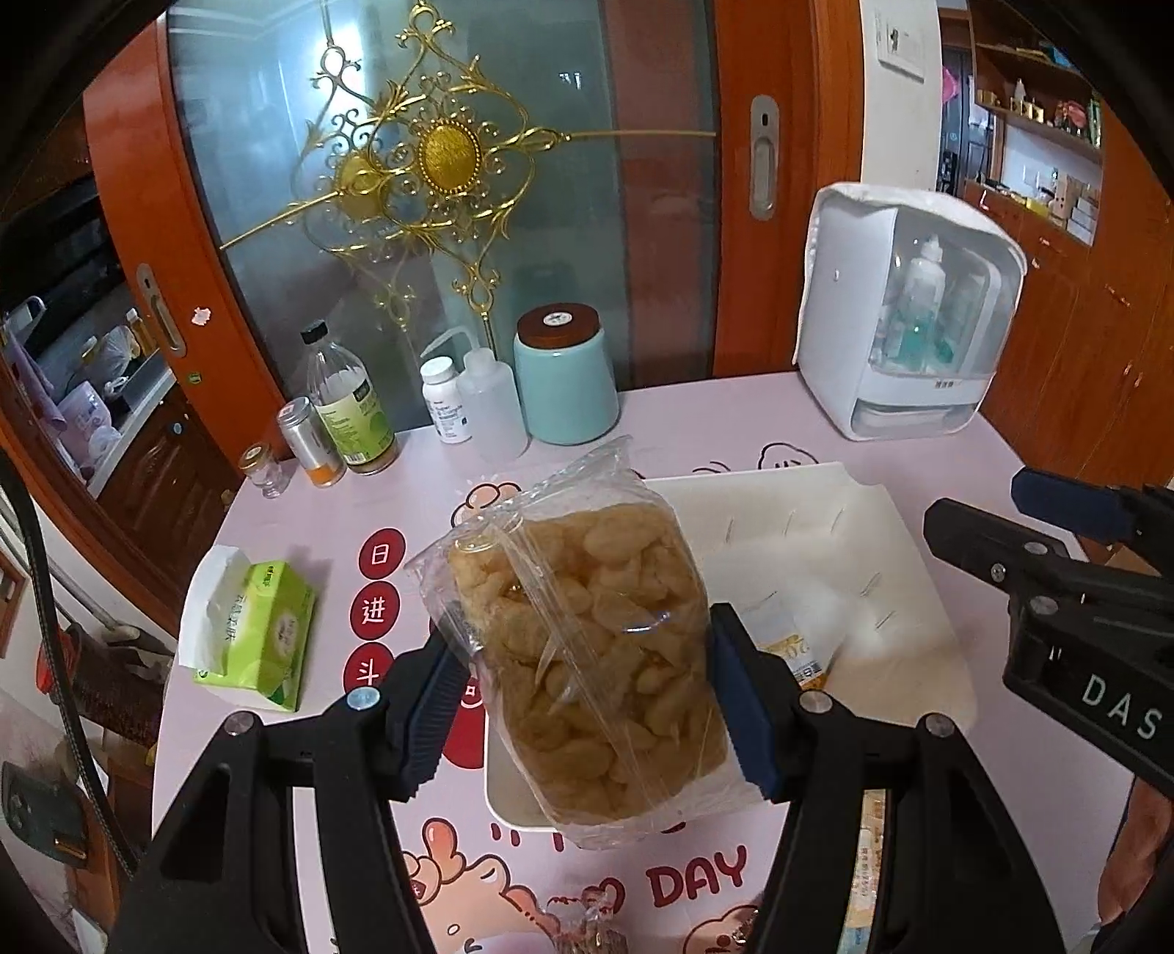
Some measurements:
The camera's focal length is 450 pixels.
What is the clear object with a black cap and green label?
Bottle

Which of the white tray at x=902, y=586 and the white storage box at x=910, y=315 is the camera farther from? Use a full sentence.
Comparing how far the white tray at x=902, y=586 and the white storage box at x=910, y=315 are from the camera, the farther is the white storage box.

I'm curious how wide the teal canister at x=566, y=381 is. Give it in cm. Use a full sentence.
The width of the teal canister at x=566, y=381 is 10.4 centimeters.

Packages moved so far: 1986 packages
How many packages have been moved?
1986 packages

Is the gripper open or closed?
It is partly open, with its jaws apart around an object.

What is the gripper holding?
It is holding a clear plastic package of light brown, lumpy food.

